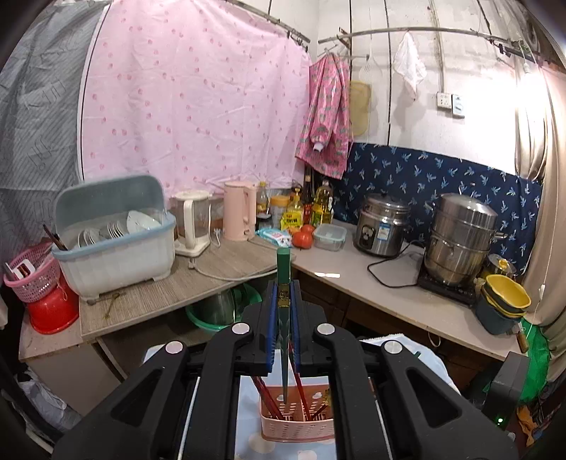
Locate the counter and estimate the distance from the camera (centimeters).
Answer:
(354, 280), 76.9 centimeters

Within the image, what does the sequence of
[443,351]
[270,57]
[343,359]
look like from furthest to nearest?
[270,57] → [443,351] → [343,359]

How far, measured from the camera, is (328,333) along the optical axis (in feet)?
0.244

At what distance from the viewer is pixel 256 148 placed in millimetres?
1050

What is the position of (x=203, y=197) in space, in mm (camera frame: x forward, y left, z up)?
(772, 300, 119)

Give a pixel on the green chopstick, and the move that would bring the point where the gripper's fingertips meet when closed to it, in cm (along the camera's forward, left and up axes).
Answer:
(284, 283), offset (-0.9, -0.1, 0.4)

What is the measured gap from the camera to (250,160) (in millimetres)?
1051

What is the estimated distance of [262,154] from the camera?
3.597 ft

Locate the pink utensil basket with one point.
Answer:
(297, 425)

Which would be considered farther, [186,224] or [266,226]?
[266,226]

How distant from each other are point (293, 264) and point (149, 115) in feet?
2.629

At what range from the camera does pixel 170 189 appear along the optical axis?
0.764 m

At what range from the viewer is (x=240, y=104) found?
884 mm

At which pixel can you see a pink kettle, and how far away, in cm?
(241, 212), 90.3 cm

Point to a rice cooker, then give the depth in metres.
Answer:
(382, 226), 0.884 metres

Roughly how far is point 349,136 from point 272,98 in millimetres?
489

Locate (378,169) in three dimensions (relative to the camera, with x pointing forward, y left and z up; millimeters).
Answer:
(1111, -533, 340)

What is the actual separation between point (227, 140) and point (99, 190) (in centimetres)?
59.6

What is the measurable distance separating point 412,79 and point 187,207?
115.6 cm

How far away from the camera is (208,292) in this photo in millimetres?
598

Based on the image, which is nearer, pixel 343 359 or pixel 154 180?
pixel 343 359

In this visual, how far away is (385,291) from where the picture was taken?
0.706m

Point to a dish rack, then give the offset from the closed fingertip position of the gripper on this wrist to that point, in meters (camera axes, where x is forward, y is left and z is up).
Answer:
[117, 248], offset (0.322, 0.440, -0.014)
